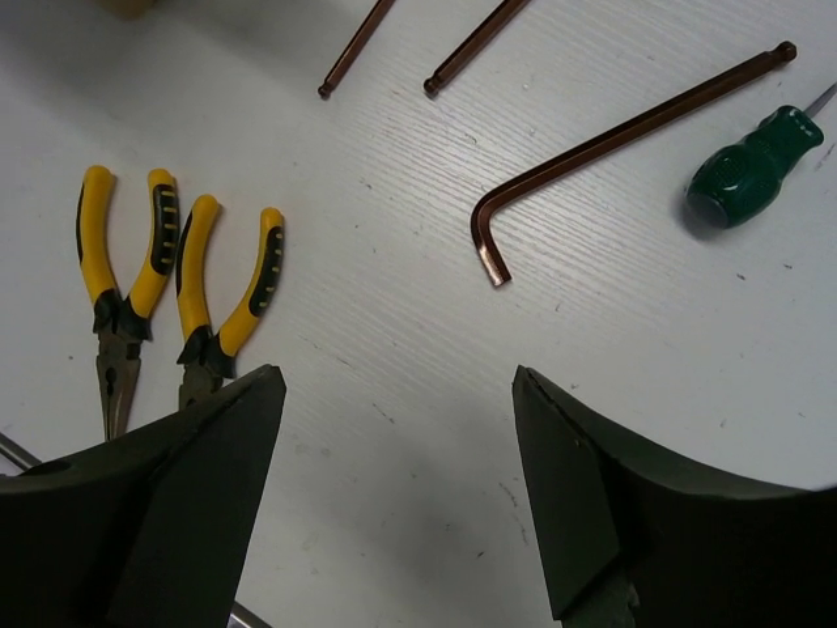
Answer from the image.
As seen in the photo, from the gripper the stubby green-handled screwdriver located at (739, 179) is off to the right.
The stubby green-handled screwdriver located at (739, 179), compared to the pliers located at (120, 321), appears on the right side in the image.
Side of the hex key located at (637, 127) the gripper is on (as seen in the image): left
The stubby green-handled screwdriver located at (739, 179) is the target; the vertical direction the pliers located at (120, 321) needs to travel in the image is up.
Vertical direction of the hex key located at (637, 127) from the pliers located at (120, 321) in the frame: up
